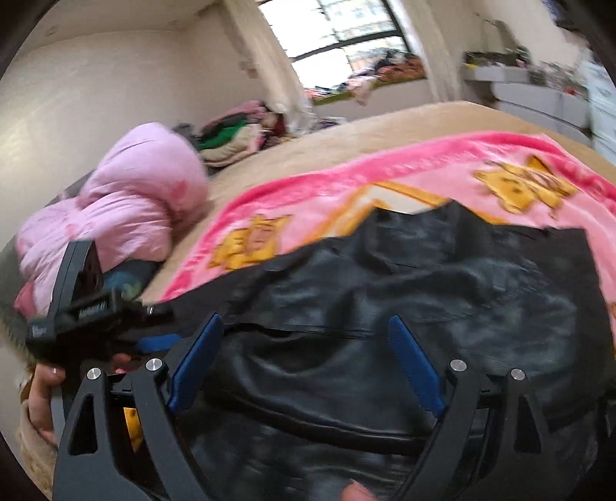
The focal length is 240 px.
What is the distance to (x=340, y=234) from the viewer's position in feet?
1.27

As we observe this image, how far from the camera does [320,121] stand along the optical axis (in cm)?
232.0

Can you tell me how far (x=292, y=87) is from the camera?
2108 mm

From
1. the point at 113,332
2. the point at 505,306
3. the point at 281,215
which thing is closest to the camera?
the point at 113,332

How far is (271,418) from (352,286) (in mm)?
152

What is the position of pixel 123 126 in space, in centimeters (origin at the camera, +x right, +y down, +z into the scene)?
(-157.9, -109.6, 135.2)

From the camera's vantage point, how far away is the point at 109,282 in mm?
494

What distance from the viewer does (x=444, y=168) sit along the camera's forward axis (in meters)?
0.41

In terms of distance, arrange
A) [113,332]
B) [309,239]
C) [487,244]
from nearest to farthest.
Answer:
[113,332], [487,244], [309,239]

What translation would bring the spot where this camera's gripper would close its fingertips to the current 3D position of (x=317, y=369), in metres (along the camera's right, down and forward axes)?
(0.009, 0.063, 0.057)

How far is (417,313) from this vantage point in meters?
0.18

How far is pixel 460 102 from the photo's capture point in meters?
1.03

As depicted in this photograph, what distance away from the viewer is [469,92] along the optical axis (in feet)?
5.54

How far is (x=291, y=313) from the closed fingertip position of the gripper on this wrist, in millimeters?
105

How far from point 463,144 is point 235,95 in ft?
8.89

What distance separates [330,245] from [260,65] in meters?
2.61

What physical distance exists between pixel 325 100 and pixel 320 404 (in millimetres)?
2867

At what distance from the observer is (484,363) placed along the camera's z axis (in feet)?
0.44

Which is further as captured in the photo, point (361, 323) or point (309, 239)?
point (309, 239)

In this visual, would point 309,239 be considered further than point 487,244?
Yes

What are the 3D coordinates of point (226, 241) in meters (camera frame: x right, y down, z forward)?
(-0.189, -0.028, 0.546)

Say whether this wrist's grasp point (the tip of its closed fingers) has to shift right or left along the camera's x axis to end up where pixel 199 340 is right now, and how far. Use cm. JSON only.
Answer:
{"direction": "left", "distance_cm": 4.5}

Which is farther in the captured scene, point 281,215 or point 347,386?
point 281,215

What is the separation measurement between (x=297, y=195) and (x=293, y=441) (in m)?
0.54

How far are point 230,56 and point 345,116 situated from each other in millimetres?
1596

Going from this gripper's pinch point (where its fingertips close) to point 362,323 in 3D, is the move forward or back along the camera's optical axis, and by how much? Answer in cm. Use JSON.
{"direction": "forward", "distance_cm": 7.0}

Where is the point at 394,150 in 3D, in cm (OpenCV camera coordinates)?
(25.0, -29.1, 59.2)
